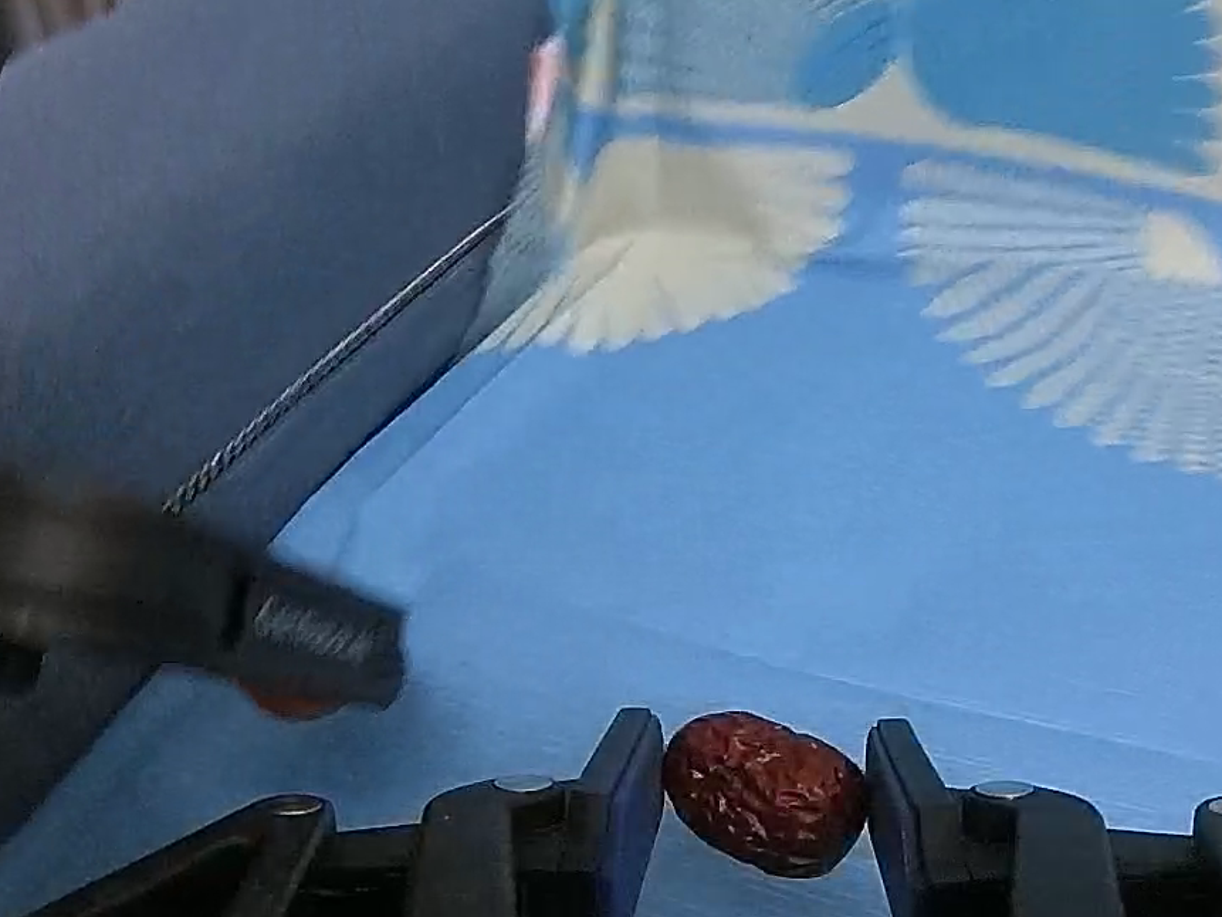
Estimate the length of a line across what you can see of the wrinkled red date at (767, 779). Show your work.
Actual span ≈ 1.8 cm
Opposite edges: (737, 857), (788, 728)
Span in the image = √((788 − 737)² + (857 − 728)²) = 139 px
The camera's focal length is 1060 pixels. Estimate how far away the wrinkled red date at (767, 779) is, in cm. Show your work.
Depth = focal length × actual span ÷ span in the image = 1060 × 1.8 ÷ 139 = 13.7 cm
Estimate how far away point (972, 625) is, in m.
0.30
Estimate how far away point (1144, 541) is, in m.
0.31
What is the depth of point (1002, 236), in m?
0.43
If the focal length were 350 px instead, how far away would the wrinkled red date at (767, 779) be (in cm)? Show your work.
Depth = focal length × actual span ÷ span in the image = 350 × 1.8 ÷ 139 = 4.5 cm
